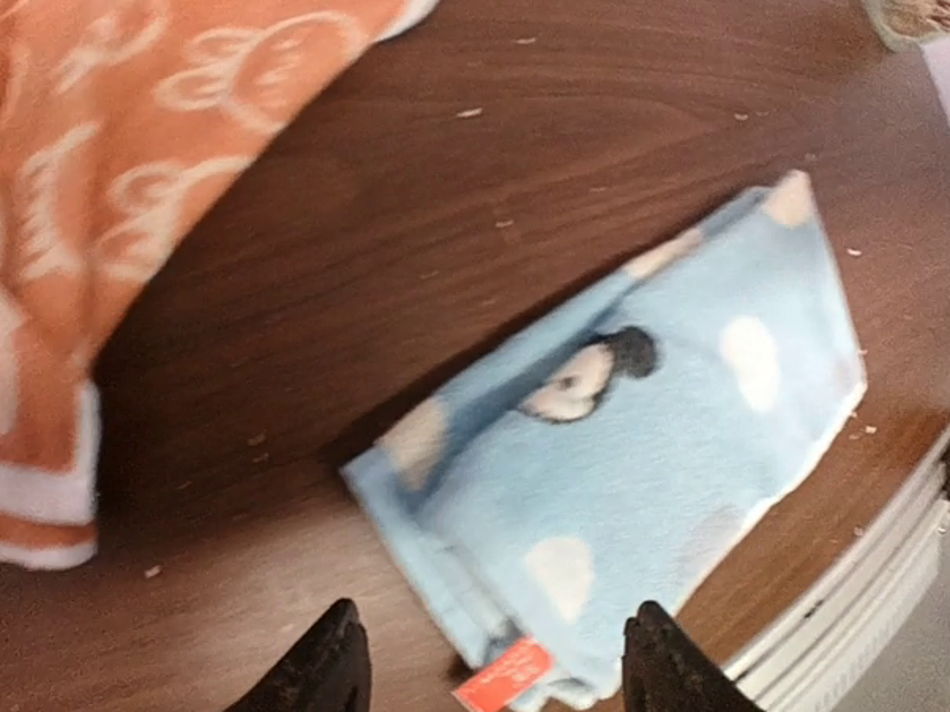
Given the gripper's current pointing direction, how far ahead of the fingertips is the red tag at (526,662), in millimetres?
44 mm.

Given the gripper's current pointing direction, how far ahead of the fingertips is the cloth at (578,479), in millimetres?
79 mm.

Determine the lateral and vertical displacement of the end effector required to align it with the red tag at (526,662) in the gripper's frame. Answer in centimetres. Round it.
1 cm right, 8 cm down.

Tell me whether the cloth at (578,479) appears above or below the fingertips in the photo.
Above.

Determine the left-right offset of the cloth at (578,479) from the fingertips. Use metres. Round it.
0.03 m right.

